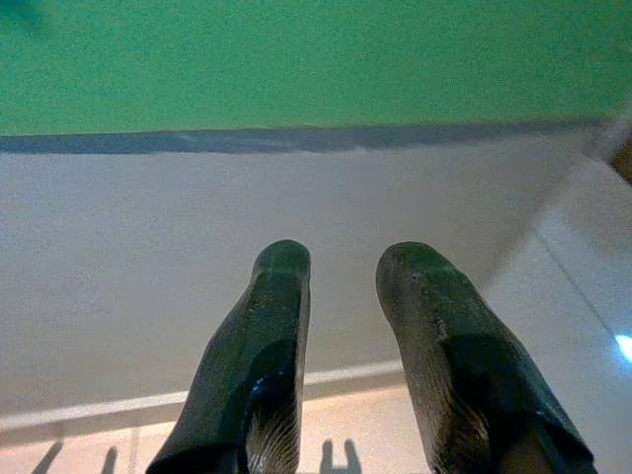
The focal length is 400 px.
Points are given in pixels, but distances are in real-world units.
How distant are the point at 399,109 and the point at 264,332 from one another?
287 mm

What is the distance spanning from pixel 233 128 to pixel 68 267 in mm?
246

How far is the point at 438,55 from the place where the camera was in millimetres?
285

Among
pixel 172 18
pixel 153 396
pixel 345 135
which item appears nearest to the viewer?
pixel 172 18

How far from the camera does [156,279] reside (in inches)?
17.73

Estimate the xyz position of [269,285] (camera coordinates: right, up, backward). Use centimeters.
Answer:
(-0.9, -1.0, -7.5)

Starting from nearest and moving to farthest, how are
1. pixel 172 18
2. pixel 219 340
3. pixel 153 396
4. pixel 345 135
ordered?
pixel 219 340 → pixel 172 18 → pixel 345 135 → pixel 153 396

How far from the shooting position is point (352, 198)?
39.6 cm

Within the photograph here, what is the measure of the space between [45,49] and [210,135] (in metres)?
0.116

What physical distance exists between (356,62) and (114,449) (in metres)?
0.789

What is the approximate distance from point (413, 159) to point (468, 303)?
1.031 ft

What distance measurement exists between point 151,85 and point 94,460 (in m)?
0.735

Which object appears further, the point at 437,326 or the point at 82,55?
the point at 82,55

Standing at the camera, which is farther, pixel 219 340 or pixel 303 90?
pixel 303 90

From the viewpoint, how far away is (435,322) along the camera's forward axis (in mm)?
68

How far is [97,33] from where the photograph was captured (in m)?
0.248

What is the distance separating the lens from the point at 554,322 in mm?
892

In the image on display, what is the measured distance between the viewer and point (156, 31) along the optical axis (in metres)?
0.250

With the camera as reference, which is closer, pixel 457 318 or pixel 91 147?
pixel 457 318

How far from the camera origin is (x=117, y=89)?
0.276m

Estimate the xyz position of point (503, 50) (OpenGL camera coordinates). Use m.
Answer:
(0.138, 0.135, -0.290)

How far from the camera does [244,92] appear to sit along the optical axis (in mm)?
289

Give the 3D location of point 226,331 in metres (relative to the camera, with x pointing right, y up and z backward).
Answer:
(-0.015, -0.016, -0.067)
